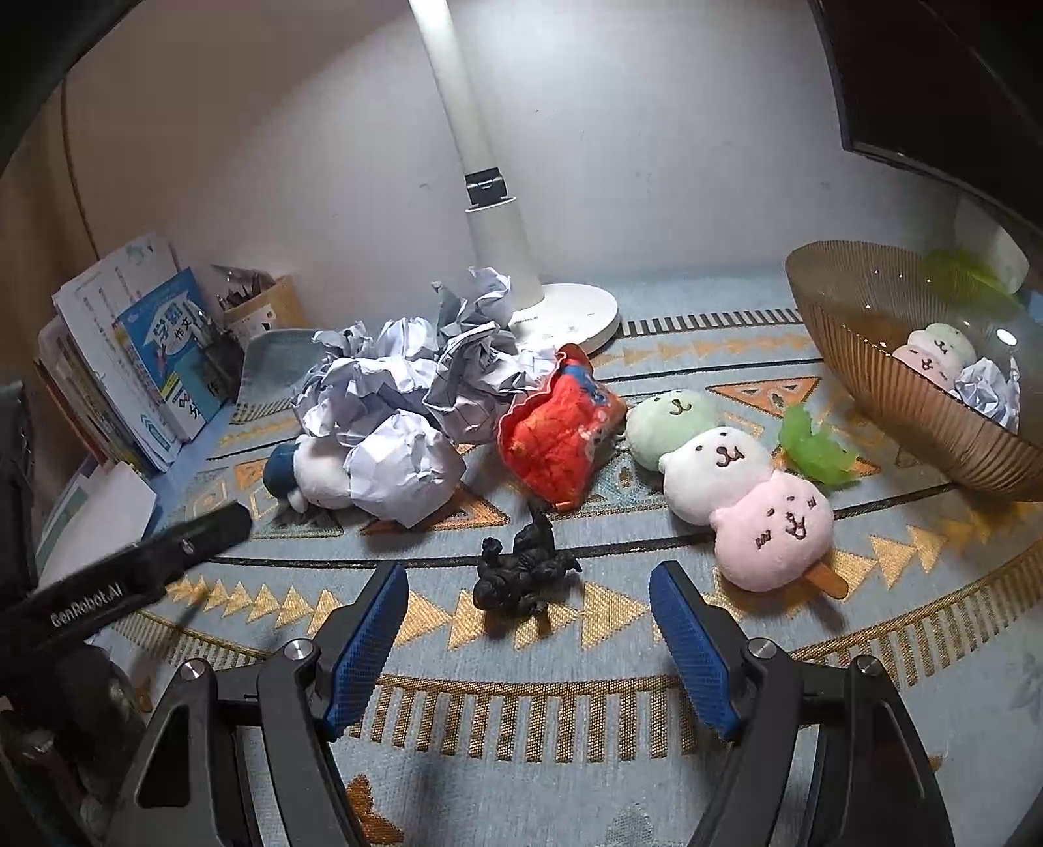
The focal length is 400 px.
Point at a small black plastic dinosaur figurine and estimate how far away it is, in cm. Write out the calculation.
Position in the image: (522, 574)
Endpoints: (473, 602), (555, 547)
Span in pixels = sqrt((555 - 473)**2 + (602 - 547)**2) = 99 px
Actual span ~ 3.9 cm
Distance from the camera = focal length * actual span / span in pixels = 400 * 3.9 / 99 = 15.8 cm
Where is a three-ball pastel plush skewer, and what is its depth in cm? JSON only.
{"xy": [737, 476], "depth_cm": 14.2}
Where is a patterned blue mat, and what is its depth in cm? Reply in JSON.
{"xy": [587, 711], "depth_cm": 11.9}
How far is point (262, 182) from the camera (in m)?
0.311
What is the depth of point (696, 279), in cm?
35.1
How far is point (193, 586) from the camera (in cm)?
20.7
